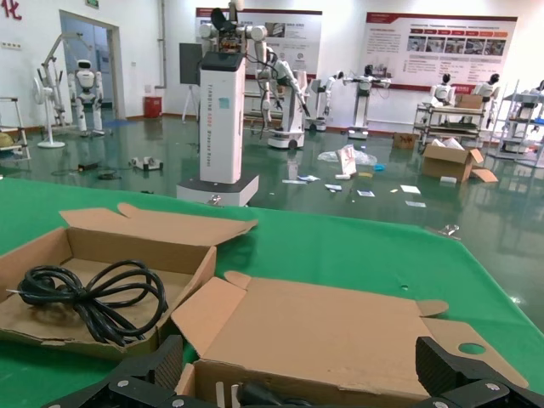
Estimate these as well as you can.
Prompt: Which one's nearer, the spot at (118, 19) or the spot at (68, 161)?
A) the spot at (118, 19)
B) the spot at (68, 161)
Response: B

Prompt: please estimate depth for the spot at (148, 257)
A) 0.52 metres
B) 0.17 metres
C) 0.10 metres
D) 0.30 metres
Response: A

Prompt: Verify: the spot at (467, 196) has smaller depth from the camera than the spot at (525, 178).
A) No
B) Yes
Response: B

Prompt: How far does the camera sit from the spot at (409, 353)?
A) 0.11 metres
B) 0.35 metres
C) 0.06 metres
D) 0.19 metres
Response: B

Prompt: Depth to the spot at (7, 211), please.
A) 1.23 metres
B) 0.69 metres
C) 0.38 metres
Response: B

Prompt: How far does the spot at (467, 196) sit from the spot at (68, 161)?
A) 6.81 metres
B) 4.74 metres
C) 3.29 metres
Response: B

